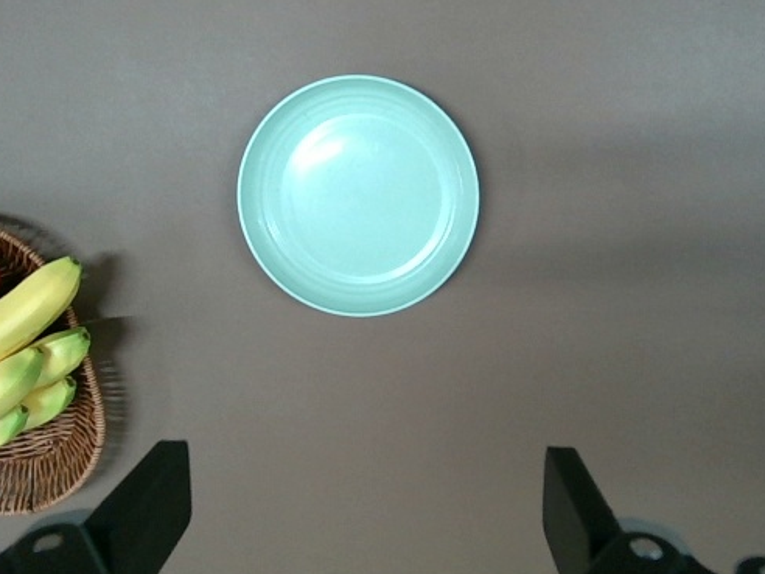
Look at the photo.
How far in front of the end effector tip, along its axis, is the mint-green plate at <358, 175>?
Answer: 13.9 inches
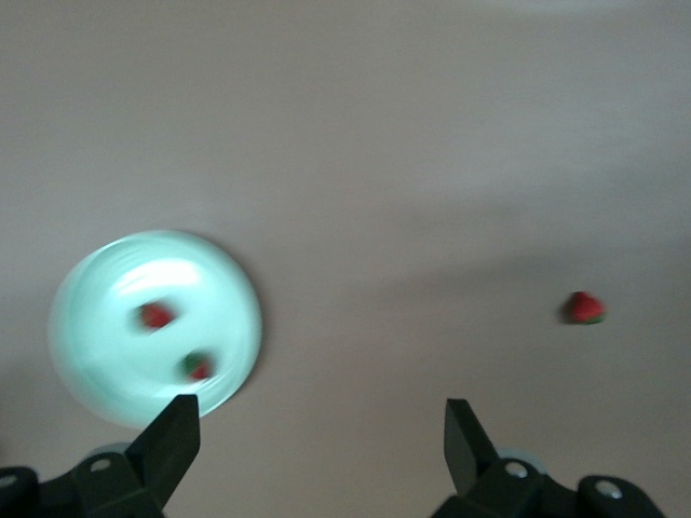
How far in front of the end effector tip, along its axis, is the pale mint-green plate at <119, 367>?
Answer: 10.6 inches
